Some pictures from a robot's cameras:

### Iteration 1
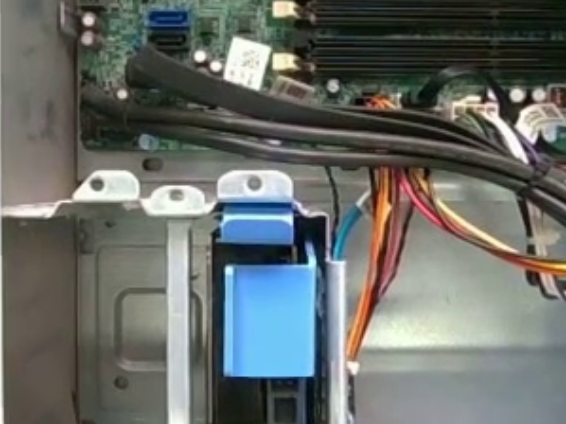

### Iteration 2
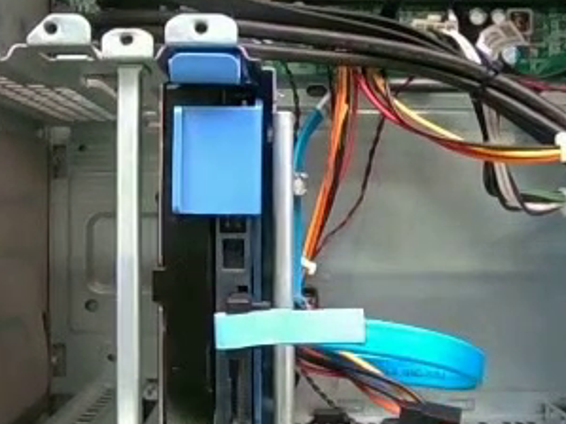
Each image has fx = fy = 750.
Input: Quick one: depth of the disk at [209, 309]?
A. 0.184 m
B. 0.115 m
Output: A.
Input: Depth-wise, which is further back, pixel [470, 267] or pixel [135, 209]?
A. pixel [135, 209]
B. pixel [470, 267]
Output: B.
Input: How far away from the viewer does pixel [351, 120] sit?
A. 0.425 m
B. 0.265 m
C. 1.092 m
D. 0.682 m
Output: B.
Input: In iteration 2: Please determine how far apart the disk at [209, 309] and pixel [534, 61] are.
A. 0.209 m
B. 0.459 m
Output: A.
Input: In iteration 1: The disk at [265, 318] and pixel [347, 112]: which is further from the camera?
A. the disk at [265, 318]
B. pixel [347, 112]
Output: B.
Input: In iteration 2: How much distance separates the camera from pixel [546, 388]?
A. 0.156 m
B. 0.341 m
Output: B.
